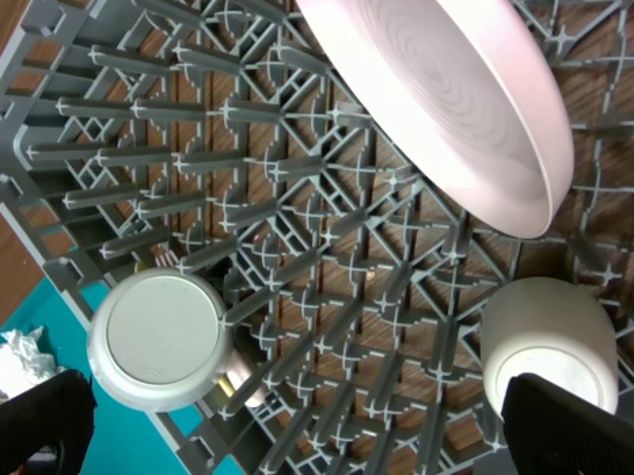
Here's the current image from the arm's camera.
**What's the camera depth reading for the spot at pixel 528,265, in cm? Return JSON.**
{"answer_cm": 31.4}

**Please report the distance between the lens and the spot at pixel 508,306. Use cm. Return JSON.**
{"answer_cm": 26.8}

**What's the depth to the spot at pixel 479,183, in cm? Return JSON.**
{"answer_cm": 25.7}

